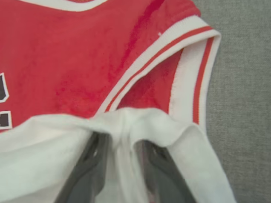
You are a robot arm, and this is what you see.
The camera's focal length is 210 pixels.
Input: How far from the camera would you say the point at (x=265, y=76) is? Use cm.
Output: 13.6
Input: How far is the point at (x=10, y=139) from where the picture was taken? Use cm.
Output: 11.0
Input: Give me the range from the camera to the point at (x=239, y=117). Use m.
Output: 0.129
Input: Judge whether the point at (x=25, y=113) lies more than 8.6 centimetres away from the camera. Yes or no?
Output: Yes
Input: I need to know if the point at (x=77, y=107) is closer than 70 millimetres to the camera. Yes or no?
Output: No
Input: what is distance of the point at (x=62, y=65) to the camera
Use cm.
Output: 15.1
